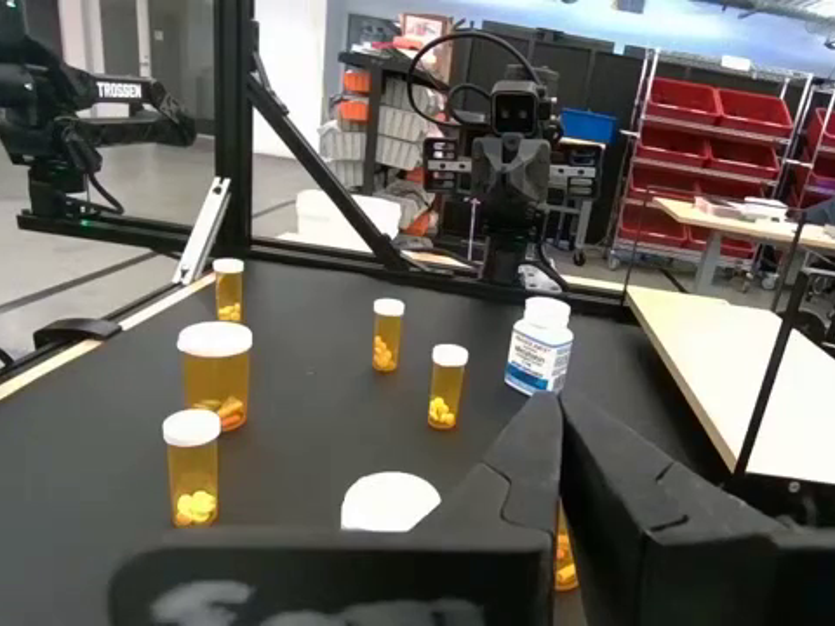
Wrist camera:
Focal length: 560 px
<question>Of the white medicine bottle @ (541, 339) or the white cap @ (190, 426), which would a left-moving sweep hit last? Answer in JSON.</question>
<answer>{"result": "the white cap"}</answer>
<question>Which direction, right or left as seen in the image, should the white cap @ (190, 426) be nudged to get it farther from the white medicine bottle @ (541, 339)? Answer in JSON.</question>
<answer>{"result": "left"}</answer>
<question>If the gripper traveled in a straight line from the camera to each object, which trip would be longer, the white cap @ (190, 426) or the white medicine bottle @ (541, 339)? Answer in JSON.</question>
<answer>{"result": "the white medicine bottle"}</answer>
